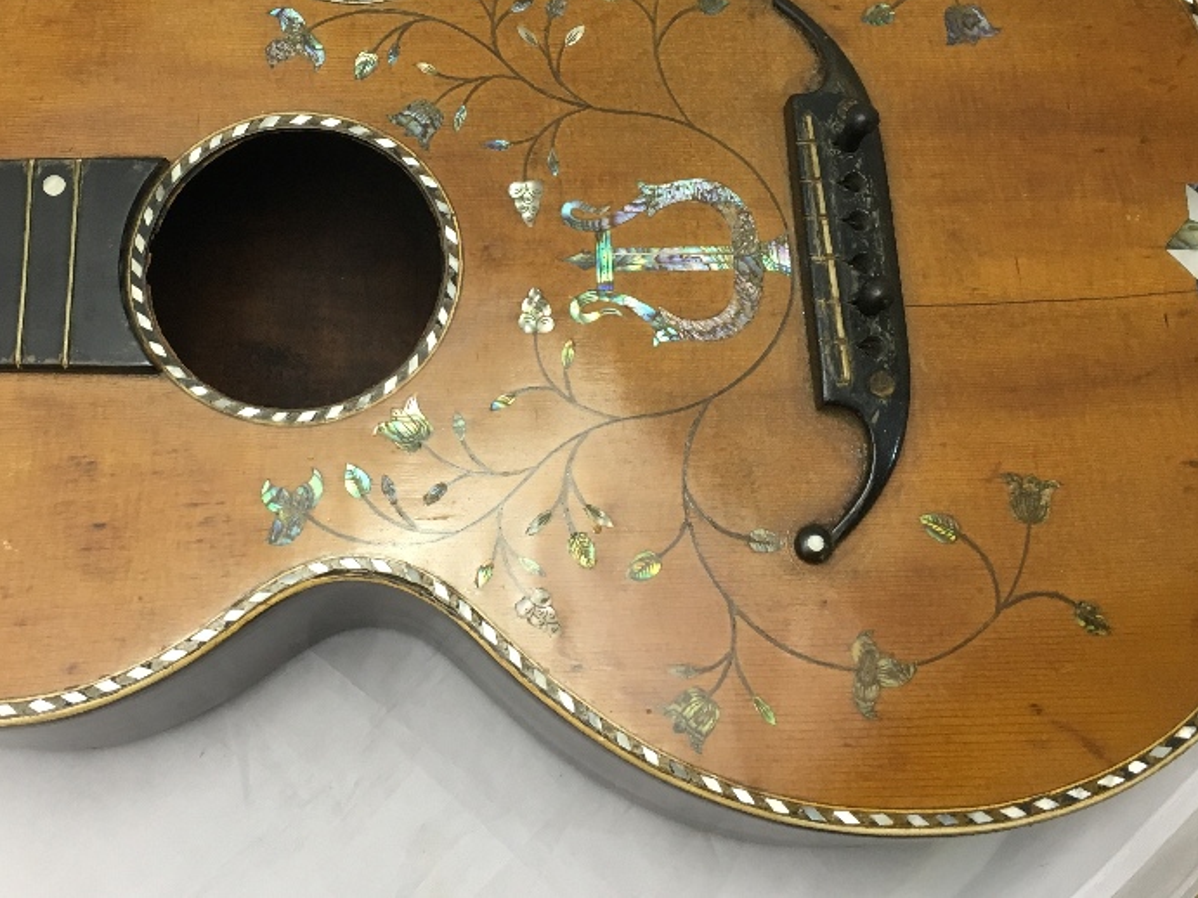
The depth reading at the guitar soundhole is 19 in.
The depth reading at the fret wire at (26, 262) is 16 in.
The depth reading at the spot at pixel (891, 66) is 16 in.
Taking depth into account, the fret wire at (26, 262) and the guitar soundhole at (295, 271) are 4 in apart.
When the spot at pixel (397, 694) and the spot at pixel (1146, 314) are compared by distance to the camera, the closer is the spot at pixel (1146, 314).
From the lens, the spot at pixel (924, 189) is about 16 in away.
